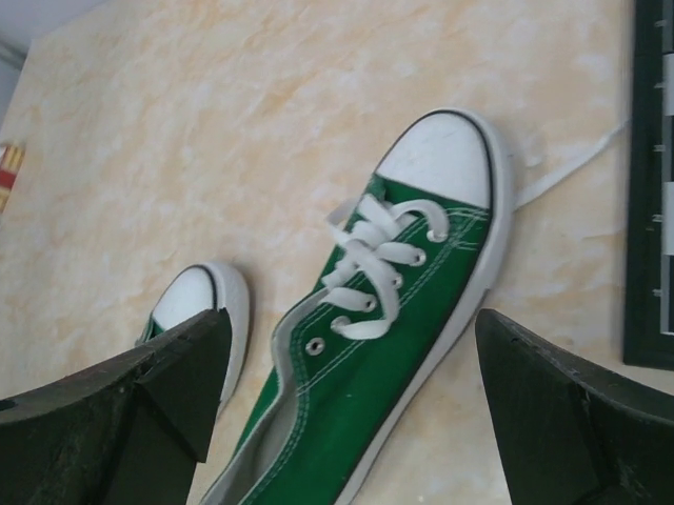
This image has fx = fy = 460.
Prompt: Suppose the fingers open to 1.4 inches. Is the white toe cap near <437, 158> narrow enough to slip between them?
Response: no

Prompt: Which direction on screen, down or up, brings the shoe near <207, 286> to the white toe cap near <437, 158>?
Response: up

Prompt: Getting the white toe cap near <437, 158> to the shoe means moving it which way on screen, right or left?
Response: left

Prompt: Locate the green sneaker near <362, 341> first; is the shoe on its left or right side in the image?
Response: left

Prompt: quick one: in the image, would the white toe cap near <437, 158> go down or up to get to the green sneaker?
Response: down

